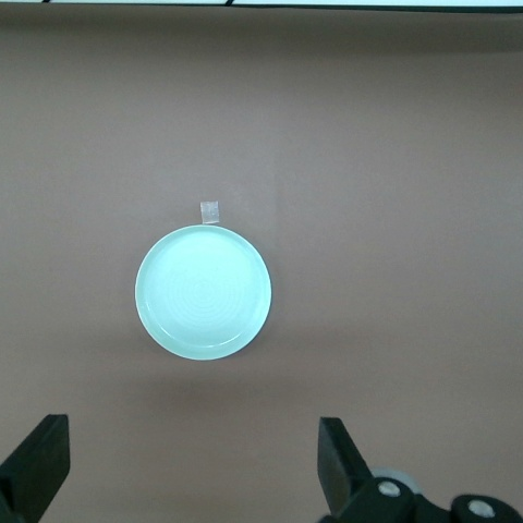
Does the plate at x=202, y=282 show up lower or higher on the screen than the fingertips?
Higher.
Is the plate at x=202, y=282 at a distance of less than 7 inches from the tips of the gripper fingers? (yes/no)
No.
